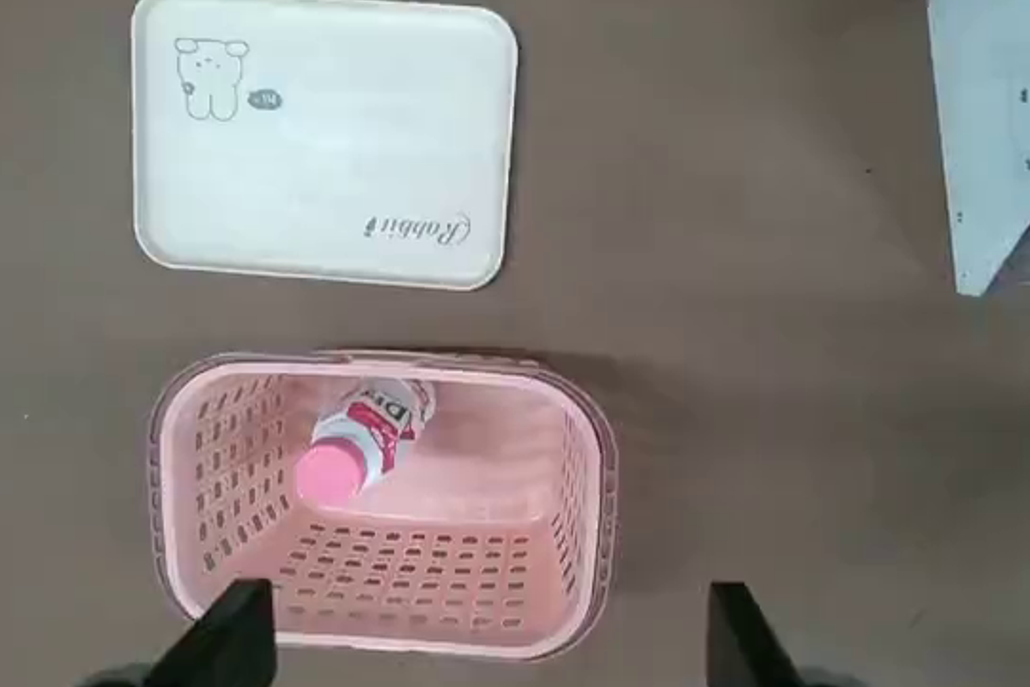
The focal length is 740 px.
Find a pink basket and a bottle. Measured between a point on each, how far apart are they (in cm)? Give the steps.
Pink basket: pixel (475, 552), depth ≈ 62.0 cm
Bottle: pixel (360, 442), depth ≈ 45.4 cm
Difference across the image ≈ 12.6 cm
Depth difference = 62.0 − 45.4 = 16.6 cm
Distance = √(difference across the image² + depth difference²) = √(12.6² + 16.6²) = 20.8 cm
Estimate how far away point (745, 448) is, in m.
0.635
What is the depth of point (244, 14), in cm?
58.3
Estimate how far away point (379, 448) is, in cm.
46.8
